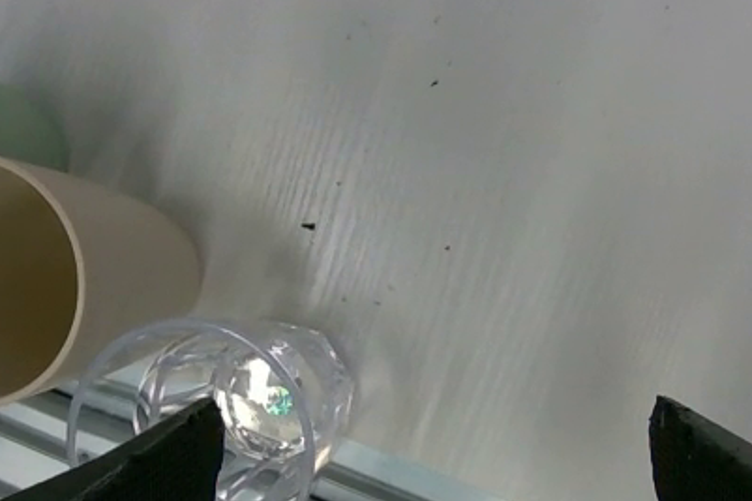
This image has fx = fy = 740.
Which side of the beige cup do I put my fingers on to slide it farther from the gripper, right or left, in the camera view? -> right
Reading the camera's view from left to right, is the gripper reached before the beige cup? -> no
